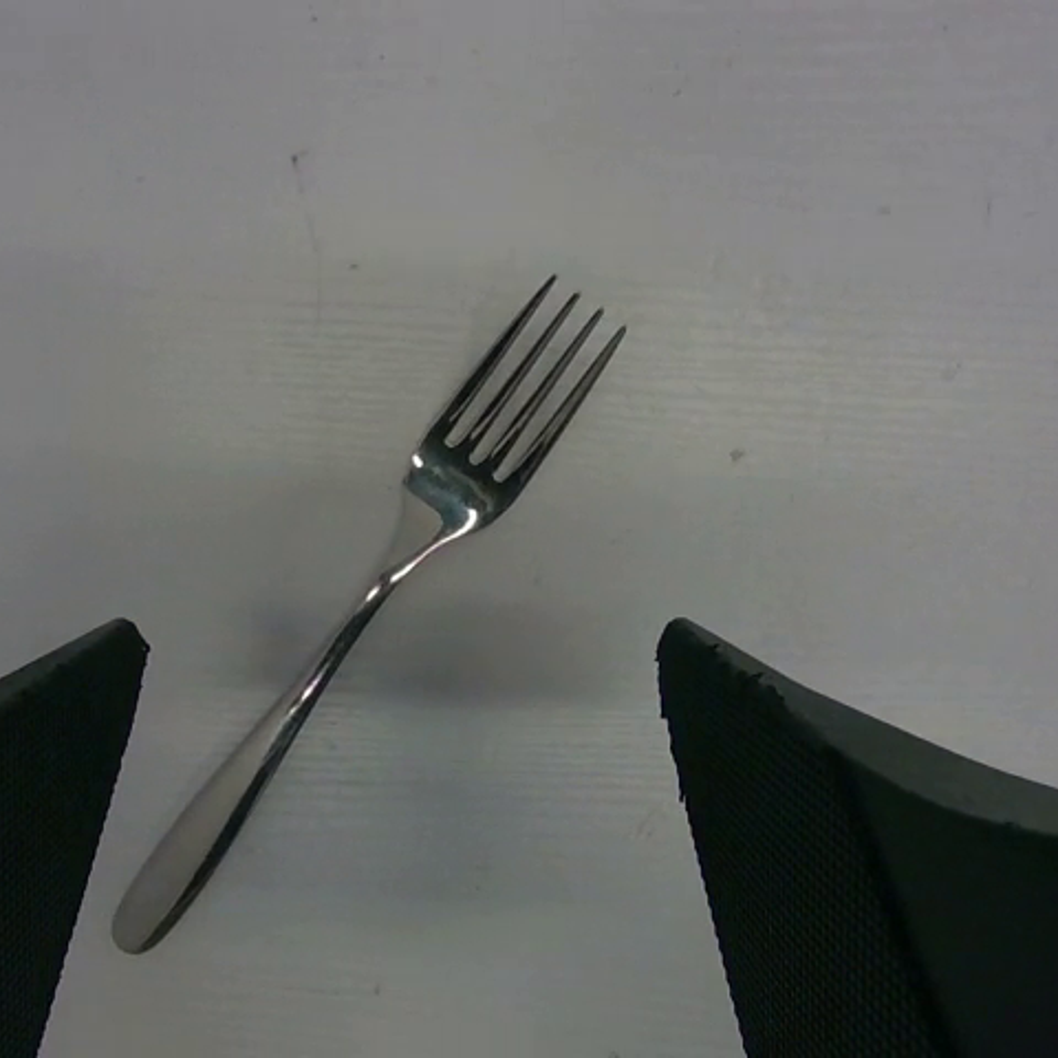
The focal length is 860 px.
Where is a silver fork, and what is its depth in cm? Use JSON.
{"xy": [479, 452], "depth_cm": 20.1}
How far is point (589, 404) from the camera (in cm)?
20.0
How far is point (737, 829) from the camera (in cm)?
11.2
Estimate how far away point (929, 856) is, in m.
0.07
